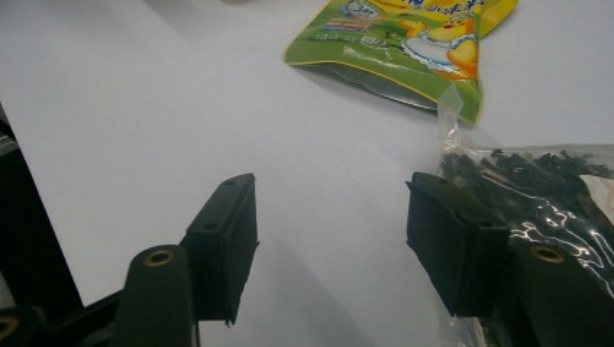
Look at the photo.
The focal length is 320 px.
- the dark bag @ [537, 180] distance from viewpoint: 0.144 m
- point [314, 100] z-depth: 0.216 m
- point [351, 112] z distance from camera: 0.210 m
